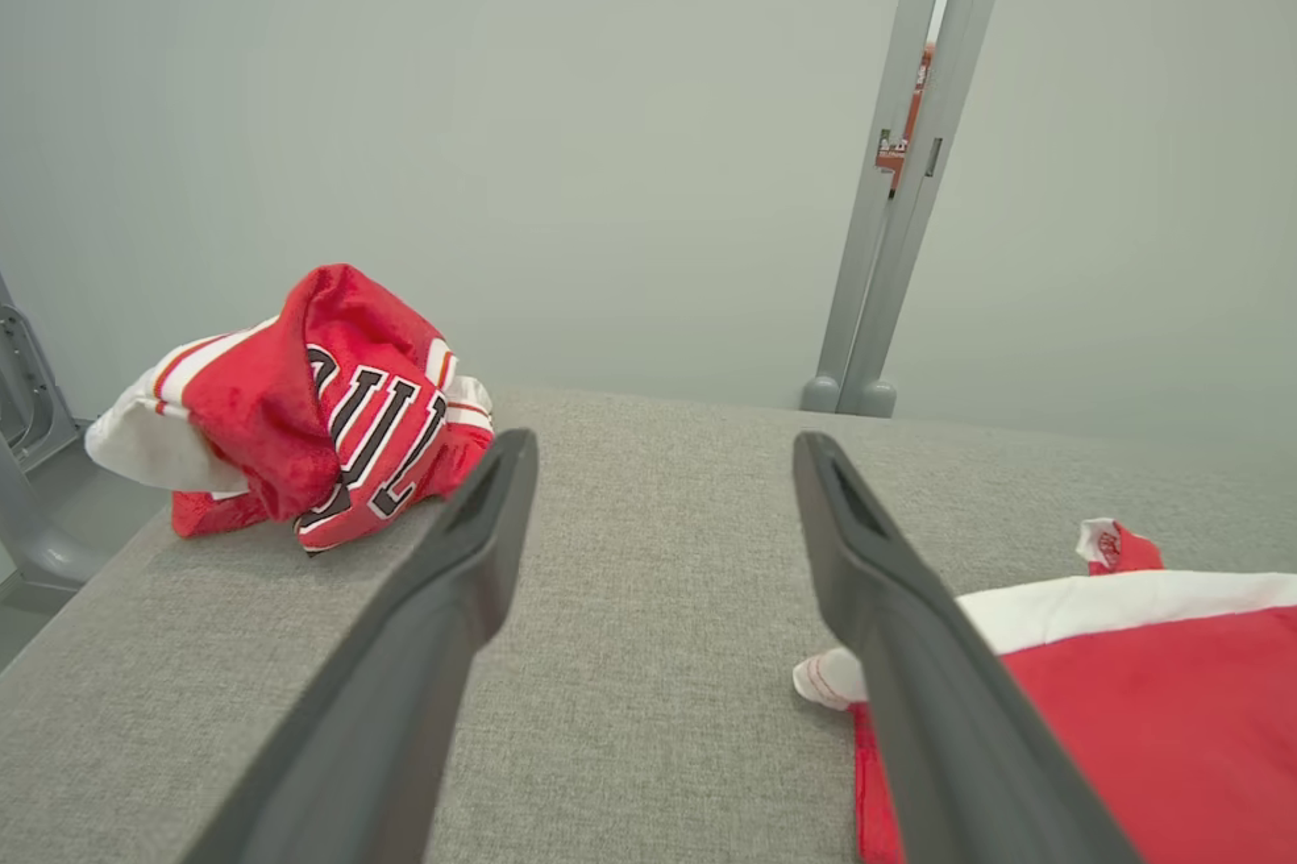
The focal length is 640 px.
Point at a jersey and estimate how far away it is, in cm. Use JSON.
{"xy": [316, 406], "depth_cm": 26.7}
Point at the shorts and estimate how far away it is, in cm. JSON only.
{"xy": [1223, 702], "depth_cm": 20.0}
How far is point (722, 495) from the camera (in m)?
0.335
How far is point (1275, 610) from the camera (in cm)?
23.3
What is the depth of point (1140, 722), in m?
0.188
